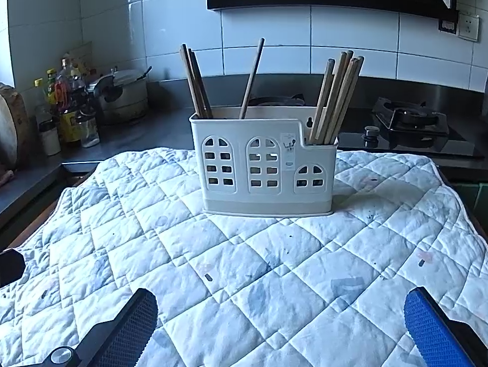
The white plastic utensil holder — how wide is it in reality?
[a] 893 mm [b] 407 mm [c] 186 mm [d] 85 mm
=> c
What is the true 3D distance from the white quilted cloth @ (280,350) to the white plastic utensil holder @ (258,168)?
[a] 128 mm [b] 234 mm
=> b
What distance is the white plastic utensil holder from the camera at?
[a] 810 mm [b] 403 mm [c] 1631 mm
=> b
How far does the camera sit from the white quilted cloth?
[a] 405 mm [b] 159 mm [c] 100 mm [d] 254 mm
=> d
